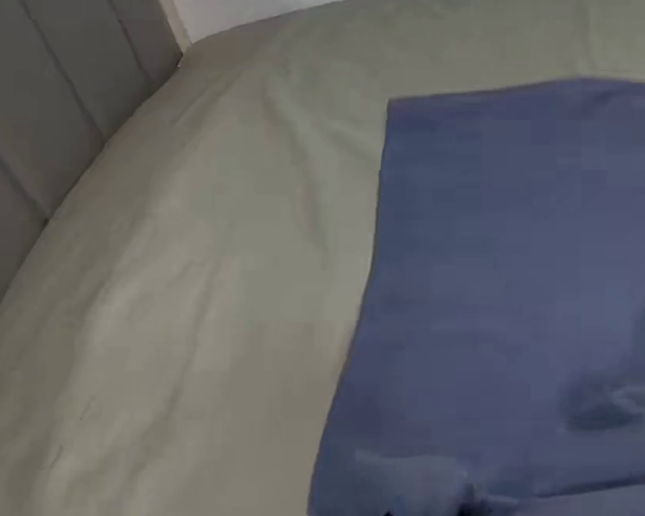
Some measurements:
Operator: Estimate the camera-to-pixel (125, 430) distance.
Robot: 25.7 cm
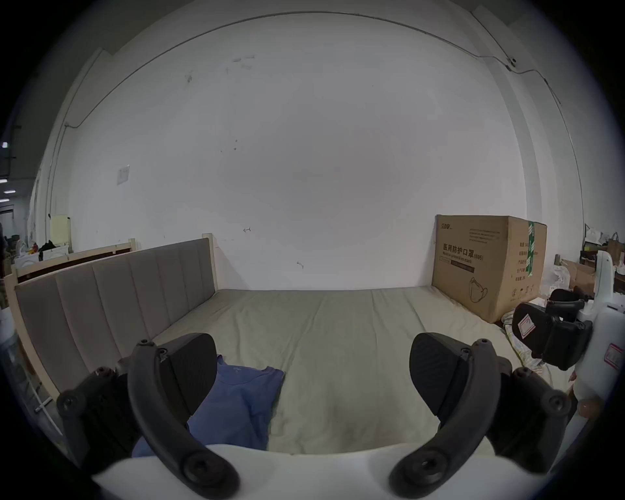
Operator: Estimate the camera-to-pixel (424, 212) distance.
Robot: 107.1 cm
